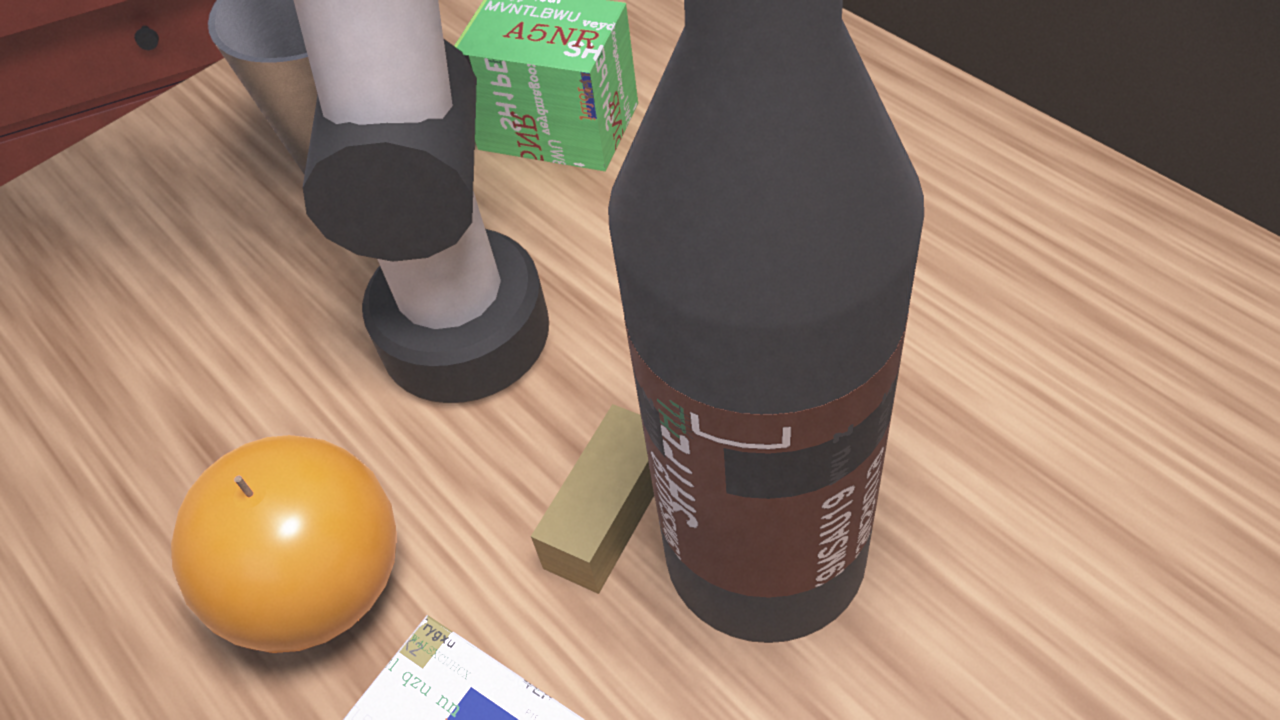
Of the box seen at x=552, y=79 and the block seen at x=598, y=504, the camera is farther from the box.
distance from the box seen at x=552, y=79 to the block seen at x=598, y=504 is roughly 20.9cm
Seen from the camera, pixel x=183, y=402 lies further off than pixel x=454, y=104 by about 9.9cm.
